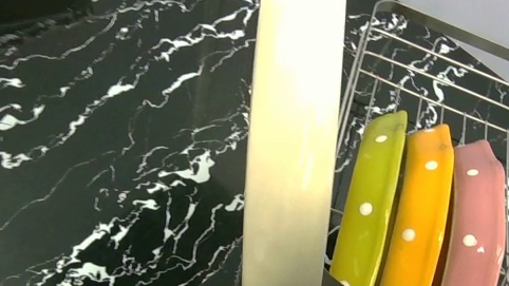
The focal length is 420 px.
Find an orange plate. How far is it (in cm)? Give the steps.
Location: (417, 236)
Edges: (396, 215), (444, 225)
Apparent size = sqrt((444 - 396)^2 + (225 - 215)^2) = 49 px
Actual size ≈ 2.6 cm
Distance = focal length * actual size / apparent size = 420 * 2.6 / 49 = 22.3 cm
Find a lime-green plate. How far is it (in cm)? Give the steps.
Location: (363, 229)
Edges: (348, 197), (393, 208)
Apparent size = sqrt((393 - 348)^2 + (208 - 197)^2) = 46 px
Actual size ≈ 2.5 cm
Distance = focal length * actual size / apparent size = 420 * 2.5 / 46 = 22.8 cm
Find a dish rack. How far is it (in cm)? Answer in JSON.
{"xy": [411, 68], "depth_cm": 54.3}
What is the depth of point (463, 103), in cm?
54.7
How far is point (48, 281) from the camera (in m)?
0.345
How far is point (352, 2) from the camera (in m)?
0.582
